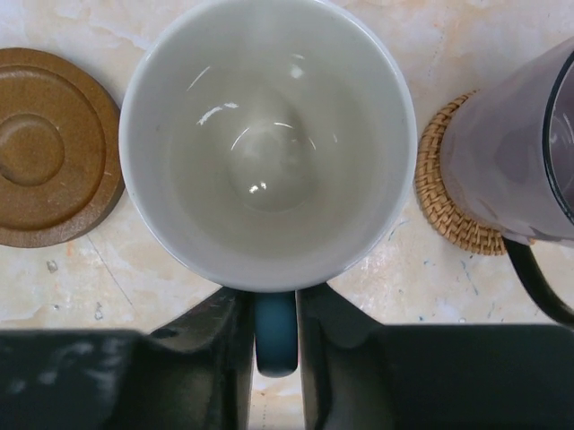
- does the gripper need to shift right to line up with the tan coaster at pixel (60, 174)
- No.
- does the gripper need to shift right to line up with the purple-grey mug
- Yes.
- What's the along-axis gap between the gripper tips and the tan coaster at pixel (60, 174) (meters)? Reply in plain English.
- The approach depth from the fingertips to the tan coaster at pixel (60, 174) is about 0.064 meters.
